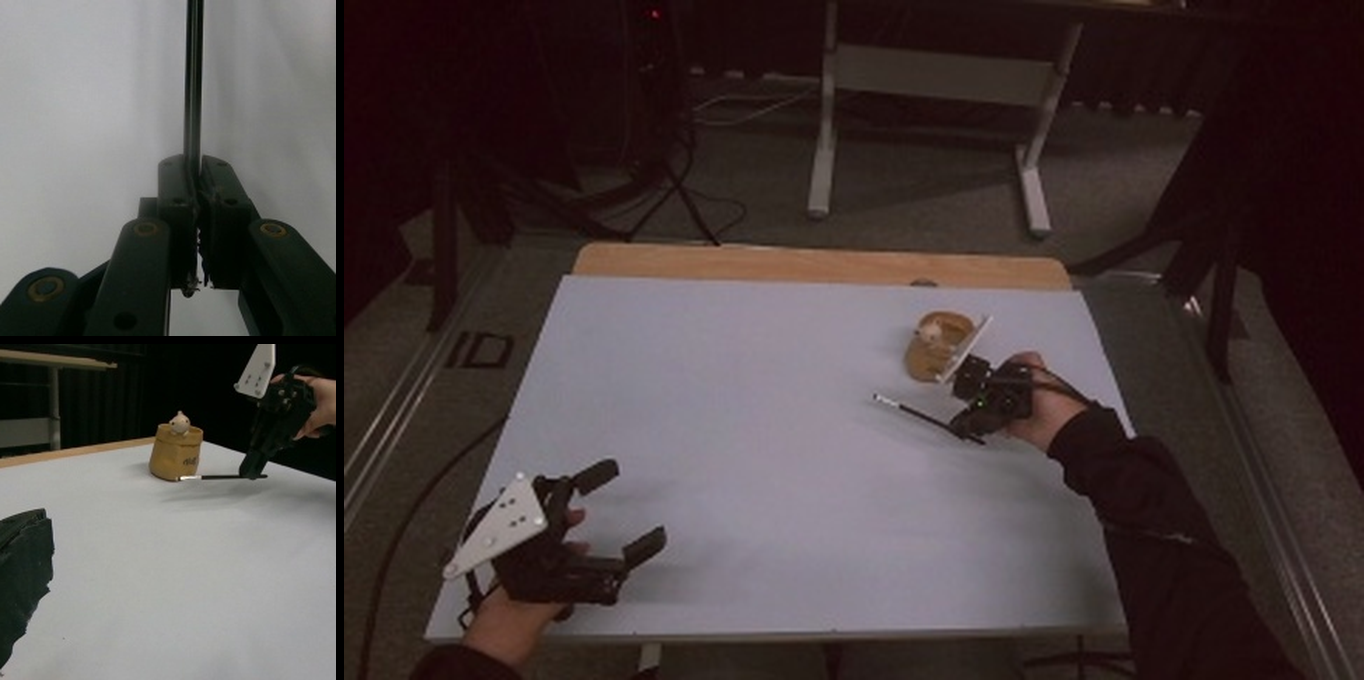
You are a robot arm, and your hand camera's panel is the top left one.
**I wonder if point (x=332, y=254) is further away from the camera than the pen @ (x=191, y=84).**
Yes

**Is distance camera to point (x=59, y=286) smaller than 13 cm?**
Yes

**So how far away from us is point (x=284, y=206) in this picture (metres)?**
About 0.145 m

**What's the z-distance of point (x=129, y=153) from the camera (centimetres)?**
About 14.2 cm

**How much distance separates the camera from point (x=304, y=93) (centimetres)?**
About 14.4 cm

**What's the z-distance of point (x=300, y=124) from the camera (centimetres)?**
About 14.5 cm

